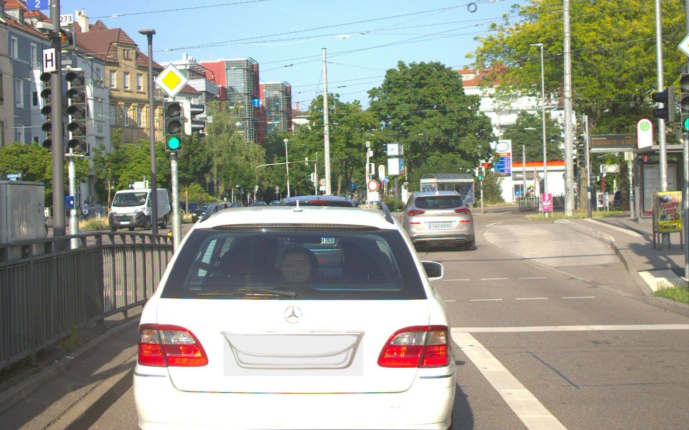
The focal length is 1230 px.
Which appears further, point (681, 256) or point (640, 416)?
point (681, 256)

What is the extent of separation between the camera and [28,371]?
9.25m

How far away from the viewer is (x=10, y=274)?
8.62 m

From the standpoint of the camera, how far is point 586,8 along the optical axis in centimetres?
6641

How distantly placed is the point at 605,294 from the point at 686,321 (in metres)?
3.99

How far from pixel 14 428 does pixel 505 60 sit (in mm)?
62380

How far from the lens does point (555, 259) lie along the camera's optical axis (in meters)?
27.1

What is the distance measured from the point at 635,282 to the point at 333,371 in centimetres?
1517

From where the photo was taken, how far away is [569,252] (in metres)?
29.4

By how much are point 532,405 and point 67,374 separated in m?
3.57

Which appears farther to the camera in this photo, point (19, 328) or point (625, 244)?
point (625, 244)

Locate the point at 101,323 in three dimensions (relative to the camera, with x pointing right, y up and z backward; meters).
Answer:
(-2.31, -1.07, -11.79)

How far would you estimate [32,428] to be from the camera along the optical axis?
751 centimetres

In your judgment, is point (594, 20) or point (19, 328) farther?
point (594, 20)

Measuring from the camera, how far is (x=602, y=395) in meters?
9.46

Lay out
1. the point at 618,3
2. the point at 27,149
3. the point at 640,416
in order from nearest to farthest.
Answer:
1. the point at 640,416
2. the point at 618,3
3. the point at 27,149

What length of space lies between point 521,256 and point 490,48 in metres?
39.4

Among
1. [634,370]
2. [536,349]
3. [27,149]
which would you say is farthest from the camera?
[27,149]

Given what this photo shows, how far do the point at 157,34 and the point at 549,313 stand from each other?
10690 millimetres

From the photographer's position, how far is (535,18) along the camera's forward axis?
71.6m

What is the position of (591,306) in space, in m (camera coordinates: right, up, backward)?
(3.41, -1.31, -16.81)

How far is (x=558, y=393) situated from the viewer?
9.63 m

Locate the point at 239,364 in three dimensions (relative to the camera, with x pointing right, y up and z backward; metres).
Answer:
(-0.50, -0.74, -5.96)
